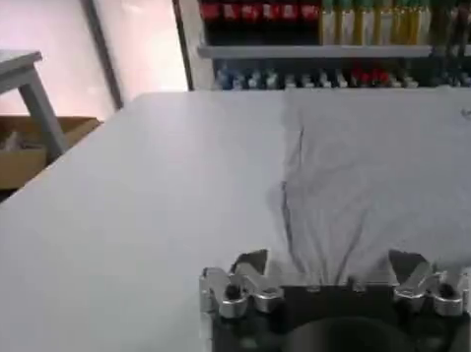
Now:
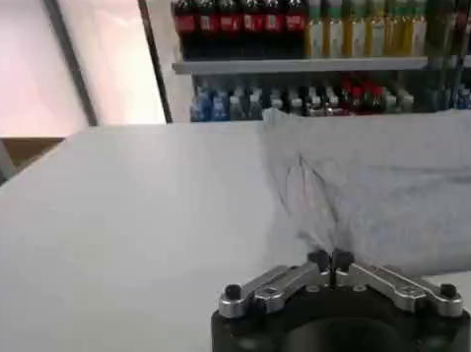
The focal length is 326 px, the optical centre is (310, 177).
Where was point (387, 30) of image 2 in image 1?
[395, 20]
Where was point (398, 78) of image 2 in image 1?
[405, 66]
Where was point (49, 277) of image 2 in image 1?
[150, 172]
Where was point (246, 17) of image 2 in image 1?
[265, 6]
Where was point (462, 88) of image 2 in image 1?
[465, 77]
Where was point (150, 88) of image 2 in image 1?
[172, 73]
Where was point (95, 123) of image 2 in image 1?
[121, 105]
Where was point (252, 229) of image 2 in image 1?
[280, 152]
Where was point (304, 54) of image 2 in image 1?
[318, 41]
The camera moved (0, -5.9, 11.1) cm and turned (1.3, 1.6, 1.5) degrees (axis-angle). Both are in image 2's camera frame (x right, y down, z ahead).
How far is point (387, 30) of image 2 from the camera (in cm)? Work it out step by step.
Same point in image 1: (395, 20)
Lens distortion: small
With the camera's turn undone = (395, 20) rotated by (-1.3, -1.6, -1.5) degrees = (381, 28)
Parallax in x = 381 - 387 = -6 px, too small to triangulate
Depth by eye ≈ 112.4 cm
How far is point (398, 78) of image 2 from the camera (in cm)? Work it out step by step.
Same point in image 1: (405, 66)
Lens distortion: small
With the camera's turn undone = (405, 66) rotated by (-1.3, -1.6, -1.5) degrees = (392, 73)
Parallax in x = 392 - 398 = -6 px, too small to triangulate
Depth by eye ≈ 137.1 cm
